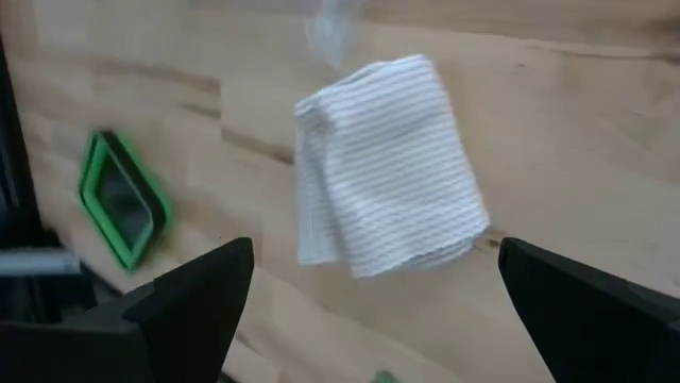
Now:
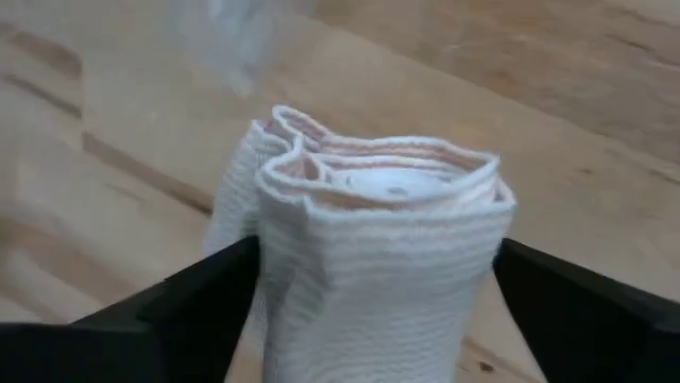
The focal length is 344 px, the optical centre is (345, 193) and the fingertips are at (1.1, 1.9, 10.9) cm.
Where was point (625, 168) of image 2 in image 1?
[545, 55]
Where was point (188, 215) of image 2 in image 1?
[282, 168]
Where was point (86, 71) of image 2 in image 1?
[222, 87]
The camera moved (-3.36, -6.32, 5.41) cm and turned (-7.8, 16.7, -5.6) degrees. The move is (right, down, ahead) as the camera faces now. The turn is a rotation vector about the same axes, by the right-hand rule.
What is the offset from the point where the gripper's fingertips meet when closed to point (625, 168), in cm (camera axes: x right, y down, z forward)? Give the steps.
Same point in image 1: (545, 55)
Lens distortion: small
Corrected for the turn = (545, 55) rotated by (7.8, -16.7, 5.6) degrees = (448, 33)
Disparity in x = 448 - 625 = -177 px
Pixels from centre = 448 - 345 = 103 px
Depth = (focal length * move right - pixels from centre * move ahead) / disparity = (344 * (-3.36) - 103 * 5.41) / (-177) = (-1155.84 - 557.23) / (-177) = -1713.07 / (-177) = 9.7 cm
Right of the camera = (x - centre x) * depth / focal length = (625 - 345) * 9.7 / 344 = 7.9 cm
Down from the camera = (y - centre y) * depth / focal length = (168 - 193) * 9.7 / 344 = -0.7 cm
From the fingertips = (right, down, depth) - fingertips = (7.9, -0.7, 9.7) - (1.1, 1.9, 10.9) = (6.8, -2.6, -1.2) cm
Between the fingers? no
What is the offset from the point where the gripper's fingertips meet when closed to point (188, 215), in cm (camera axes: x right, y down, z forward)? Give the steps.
Same point in image 1: (282, 168)
Lens distortion: small
Corrected for the turn = (282, 168) rotated by (7.8, -16.7, 5.6) degrees = (172, 102)
Disparity in y = 102 - 215 = -113 px
Pixels from centre = 102 - 193 = -91 px
Depth = (focal length * move down - pixels from centre * move ahead) / disparity = (344 * (-6.32) - (-91) * 5.41) / (-113) = (-2174.08 - (-492.31)) / (-113) = -1681.77 / (-113) = 14.9 cm
Right of the camera = (x - centre x) * depth / focal length = (188 - 345) * 14.9 / 344 = -6.8 cm
Down from the camera = (y - centre y) * depth / focal length = (215 - 193) * 14.9 / 344 = 1.0 cm
From the fingertips = (right, down, depth) - fingertips = (-6.8, 1.0, 14.9) - (1.1, 1.9, 10.9) = (-7.9, -0.9, 4.0) cm
Between the fingers? no
